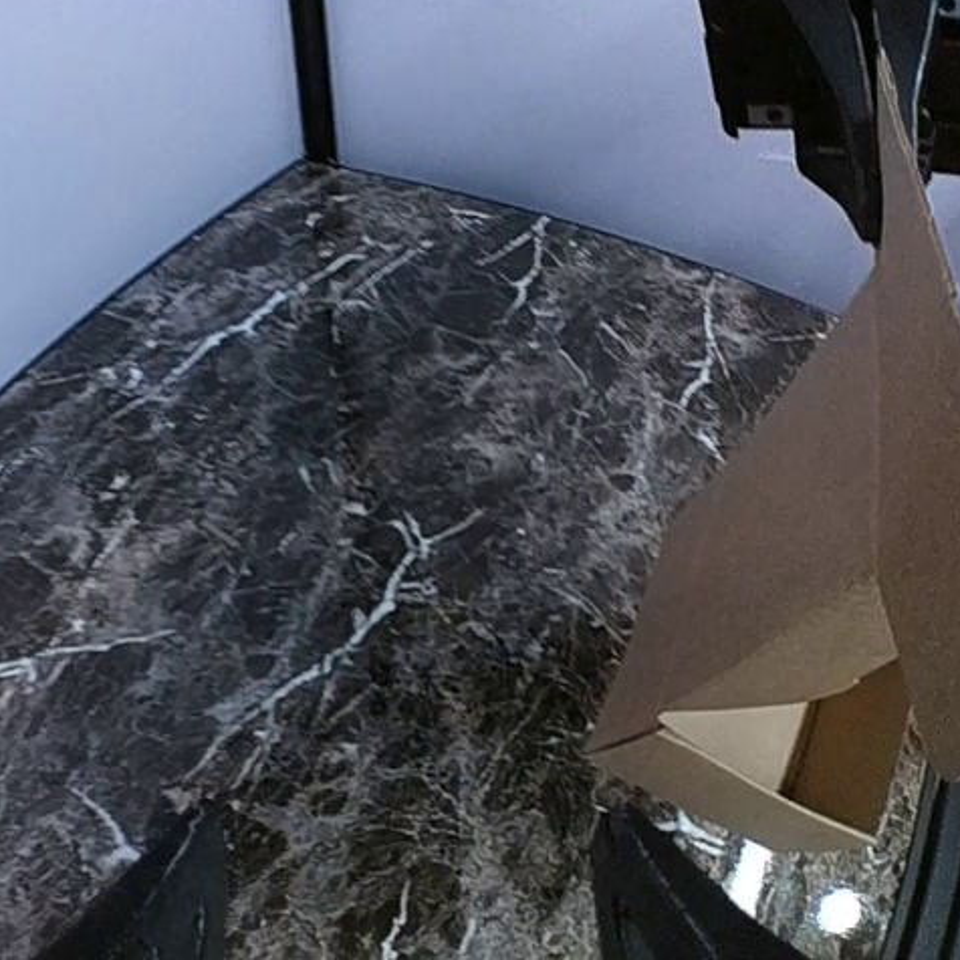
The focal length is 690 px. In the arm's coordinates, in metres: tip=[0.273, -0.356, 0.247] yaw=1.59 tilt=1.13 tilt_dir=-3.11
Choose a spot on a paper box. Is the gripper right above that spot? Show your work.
Paper box: pixel (835, 587)
Going straight down, the gripper lands at: (425, 934)
Gap right in the picture: about 0.084 m
Gap up in the picture: about 0.040 m
Picture right, in the arm's axes = (cos(yaw), sin(yaw)) = (cos(1.59), sin(1.59)) = (-0.019, 1.000)
Picture up, in the arm's axes = (-sin(yaw), cos(yaw)) = (-1.000, -0.019)
Move = gap right * picture right + gap up * picture up = 0.084 * (-0.019, 1.000) + 0.040 * (-1.000, -0.019) = (-0.042, 0.083) m
Goal = tip + move = (0.273, -0.356) + (-0.042, 0.083) = (0.231, -0.273) m
Length of the move = sqrt((-0.042)^2 + 0.083^2) = 0.093 m
Lined up (within 0.02 m)? 0.093 >= 0.02, so no
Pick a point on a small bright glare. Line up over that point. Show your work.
Small bright glare: pixel (842, 908)
Going straight down, the gripper lands at: (425, 934)
Gap right in the picture: about 0.211 m
Gap up in the picture: about -0.017 m, ignoring height (the point only appears above the landing spot because of the viewpoint)
Picture right, in the arm's axes = (cos(yaw), sin(yaw)) = (cos(1.59), sin(1.59)) = (-0.019, 1.000)
Picture up, in the arm's axes = (-sin(yaw), cos(yaw)) = (-1.000, -0.019)
Move = gap right * picture right + gap up * picture up = 0.211 * (-0.019, 1.000) + (-0.017) * (-1.000, -0.019) = (0.013, 0.211) m
Goal = tip + move = (0.273, -0.356) + (0.013, 0.211) = (0.286, -0.145) m
Length of the move = sqrt(0.013^2 + 0.211^2) = 0.211 m
Lined up before moving (within 0.02 m)? 0.211 >= 0.02, so no
